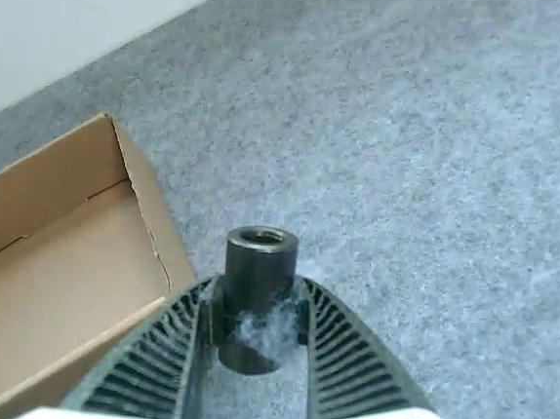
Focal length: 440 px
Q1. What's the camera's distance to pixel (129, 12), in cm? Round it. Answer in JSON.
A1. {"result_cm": 39}

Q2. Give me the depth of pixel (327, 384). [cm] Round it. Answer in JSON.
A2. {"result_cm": 9}

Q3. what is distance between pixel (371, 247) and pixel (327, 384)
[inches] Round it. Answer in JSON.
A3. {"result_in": 6}

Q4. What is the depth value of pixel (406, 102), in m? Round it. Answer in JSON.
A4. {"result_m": 0.27}

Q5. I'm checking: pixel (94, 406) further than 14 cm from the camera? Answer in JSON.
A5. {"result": false}

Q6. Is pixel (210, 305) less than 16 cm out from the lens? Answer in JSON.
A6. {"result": true}

